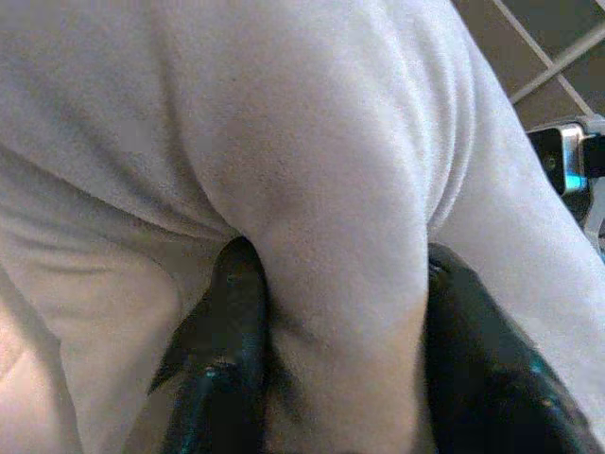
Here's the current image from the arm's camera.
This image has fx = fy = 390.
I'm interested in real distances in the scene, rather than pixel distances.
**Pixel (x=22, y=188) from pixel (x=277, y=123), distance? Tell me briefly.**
Approximately 62 millimeters.

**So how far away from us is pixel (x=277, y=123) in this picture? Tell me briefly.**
Depth: 66 millimeters.

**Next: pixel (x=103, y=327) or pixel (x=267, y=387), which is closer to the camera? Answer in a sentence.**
Pixel (x=267, y=387) is closer.

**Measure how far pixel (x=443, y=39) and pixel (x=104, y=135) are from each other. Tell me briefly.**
Estimated: 77 millimeters.

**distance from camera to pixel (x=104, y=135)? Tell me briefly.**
Maybe 71 millimeters.

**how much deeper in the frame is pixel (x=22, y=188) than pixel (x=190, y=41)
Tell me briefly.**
About 22 millimeters further away.

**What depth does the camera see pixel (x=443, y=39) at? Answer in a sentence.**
I'd estimate 90 millimeters.

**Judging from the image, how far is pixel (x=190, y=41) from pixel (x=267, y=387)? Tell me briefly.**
Around 63 millimeters.

